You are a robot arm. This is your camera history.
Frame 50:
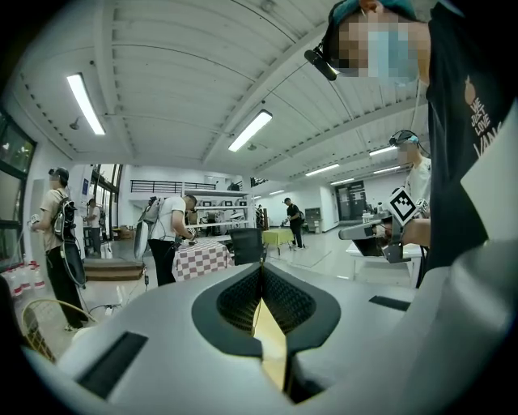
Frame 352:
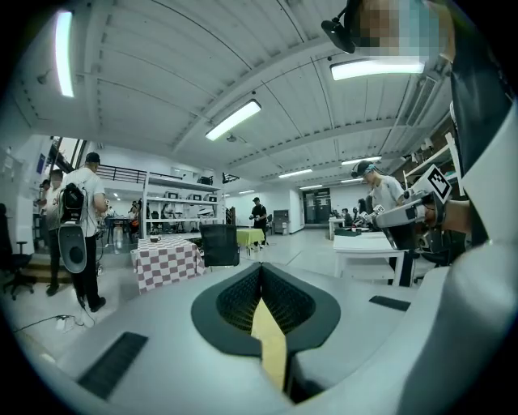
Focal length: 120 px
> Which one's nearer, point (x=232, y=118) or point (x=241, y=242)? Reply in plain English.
The nearer one is point (x=232, y=118).
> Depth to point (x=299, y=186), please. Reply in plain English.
Roughly 585 cm from the viewpoint.
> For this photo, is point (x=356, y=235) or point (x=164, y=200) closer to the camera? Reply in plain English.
Point (x=356, y=235) is nearer the lens.
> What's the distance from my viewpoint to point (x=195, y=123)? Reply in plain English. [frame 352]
Roughly 189 cm from the viewpoint.
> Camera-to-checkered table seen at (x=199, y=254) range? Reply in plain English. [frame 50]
Somewhere near 136 cm.
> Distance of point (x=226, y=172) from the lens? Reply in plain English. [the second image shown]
I'd say 437 cm.
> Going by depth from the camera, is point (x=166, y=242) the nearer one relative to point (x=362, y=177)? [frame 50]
yes
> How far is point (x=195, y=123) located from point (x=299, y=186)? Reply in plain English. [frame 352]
509 cm or so.
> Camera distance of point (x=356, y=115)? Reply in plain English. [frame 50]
About 183 cm.
